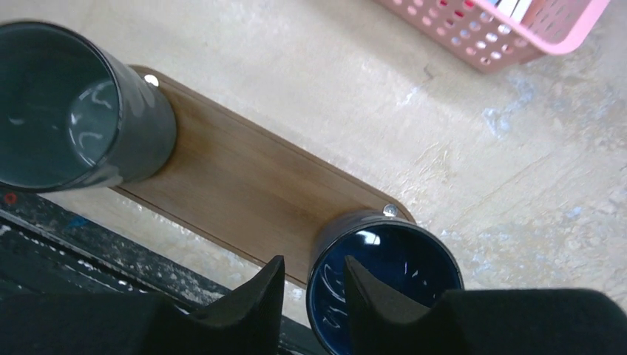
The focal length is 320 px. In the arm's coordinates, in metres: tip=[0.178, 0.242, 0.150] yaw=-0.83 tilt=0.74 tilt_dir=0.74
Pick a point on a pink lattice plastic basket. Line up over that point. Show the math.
Pink lattice plastic basket: at (492, 42)
Where the gripper would land: (314, 227)
Error right in the image ≈ 0.133 m
Error up in the image ≈ 0.139 m
Image right, in the arm's axes = (cos(yaw), sin(yaw)) = (cos(-0.83), sin(-0.83)) = (0.675, -0.738)
Image up, in the arm's axes = (-sin(yaw), cos(yaw)) = (0.738, 0.675)
Move = error right × image right + error up × image up = 0.133 × (0.675, -0.738) + 0.139 × (0.738, 0.675) = (0.192, -0.004) m
Goal = tip + move = (0.178, 0.242) + (0.192, -0.004) = (0.370, 0.238) m
Distance to move = √(0.192² + (-0.004)²) = 0.192 m
Lined up before the move (within 0.02 m)? 0.192 ≥ 0.02, so no
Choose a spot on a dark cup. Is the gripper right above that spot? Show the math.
Dark cup: at (88, 121)
Where the gripper would land: (314, 227)
Error right in the image ≈ -0.173 m
Error up in the image ≈ 0.084 m
Image right, in the arm's axes = (cos(yaw), sin(yaw)) = (cos(-0.83), sin(-0.83)) = (0.675, -0.738)
Image up, in the arm's axes = (-sin(yaw), cos(yaw)) = (0.738, 0.675)
Move = error right × image right + error up × image up = -0.173 × (0.675, -0.738) + 0.084 × (0.738, 0.675) = (-0.055, 0.184) m
Goal = tip + move = (0.178, 0.242) + (-0.055, 0.184) = (0.123, 0.426) m
Distance to move = √((-0.055)² + 0.184²) = 0.192 m
Lined up (within 0.02 m)? 0.192 ≥ 0.02, so no
